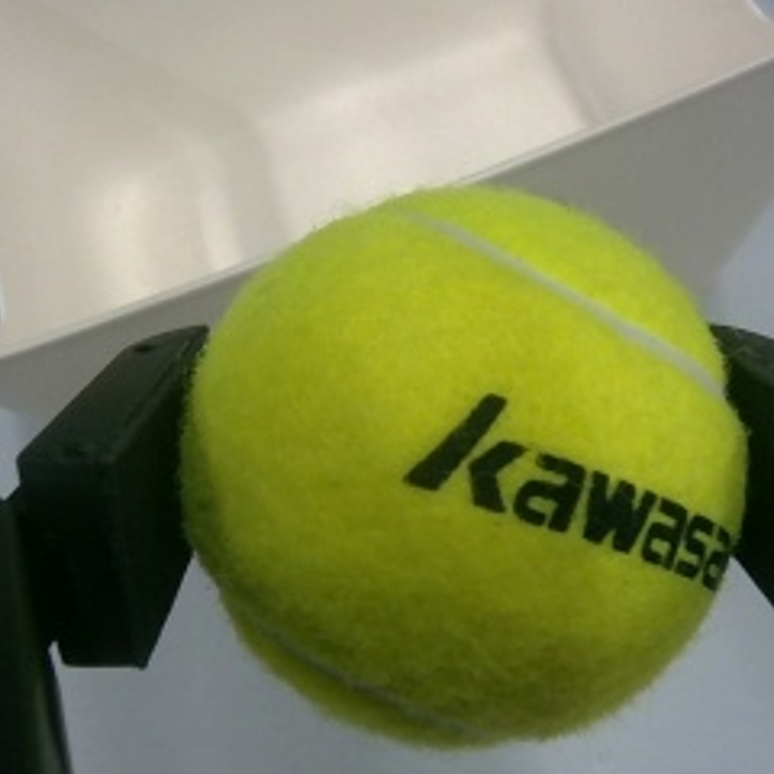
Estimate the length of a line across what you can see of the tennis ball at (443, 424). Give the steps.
Real span ≈ 5.9 cm
Edges: (339, 224), (595, 716)
Span in pixels = √((595 - 339)² + (716 - 224)²) = 555 px
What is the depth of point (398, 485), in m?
0.07
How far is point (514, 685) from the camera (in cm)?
6.7
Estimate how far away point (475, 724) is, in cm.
7.1
